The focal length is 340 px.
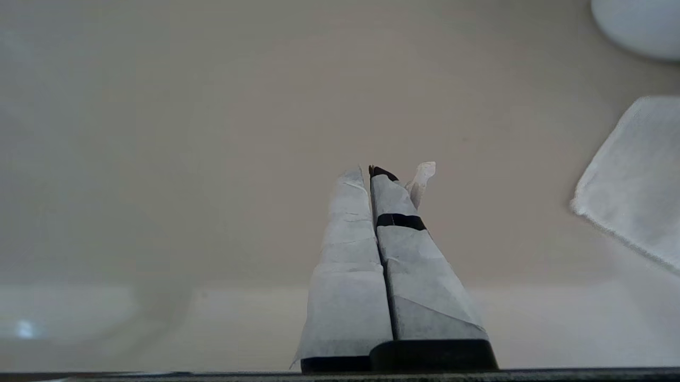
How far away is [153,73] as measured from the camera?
2.359ft

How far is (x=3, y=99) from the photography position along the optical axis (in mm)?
713

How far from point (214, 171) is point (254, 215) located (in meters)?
0.122

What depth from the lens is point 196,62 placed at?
723 mm

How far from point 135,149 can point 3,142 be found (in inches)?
10.67

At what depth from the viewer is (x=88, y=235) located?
62.4 centimetres

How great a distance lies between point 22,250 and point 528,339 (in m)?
0.904

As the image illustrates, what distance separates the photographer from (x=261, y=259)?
1.965ft

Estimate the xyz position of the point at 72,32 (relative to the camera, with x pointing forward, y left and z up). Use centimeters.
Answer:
(73.4, 58.5, 34.7)

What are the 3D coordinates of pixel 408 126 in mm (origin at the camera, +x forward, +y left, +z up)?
(657, -128, 127)

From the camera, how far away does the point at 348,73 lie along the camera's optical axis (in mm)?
706

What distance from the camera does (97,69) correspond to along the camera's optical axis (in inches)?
27.89

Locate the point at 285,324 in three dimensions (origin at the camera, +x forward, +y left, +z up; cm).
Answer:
(56.9, 9.5, -22.1)

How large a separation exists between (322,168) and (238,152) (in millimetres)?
168

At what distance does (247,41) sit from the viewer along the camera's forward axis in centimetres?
73.4

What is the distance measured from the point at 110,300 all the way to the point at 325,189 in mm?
426

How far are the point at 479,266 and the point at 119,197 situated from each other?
2.191ft

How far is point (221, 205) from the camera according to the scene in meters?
0.630
